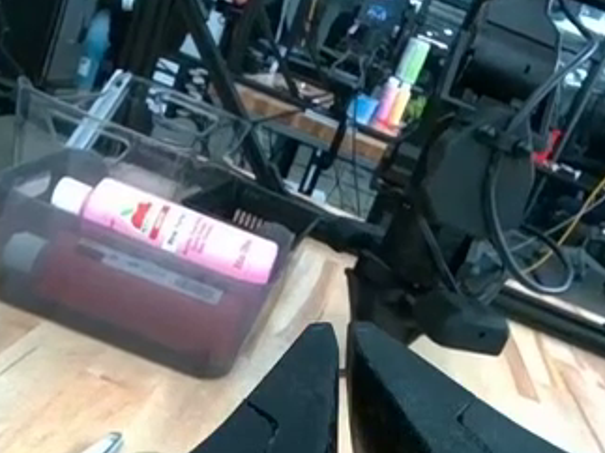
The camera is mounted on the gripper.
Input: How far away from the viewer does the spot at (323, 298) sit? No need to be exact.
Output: ~60 cm
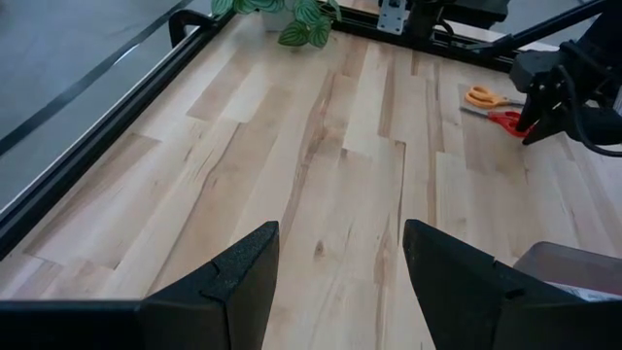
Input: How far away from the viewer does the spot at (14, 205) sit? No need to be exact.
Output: ~30 cm
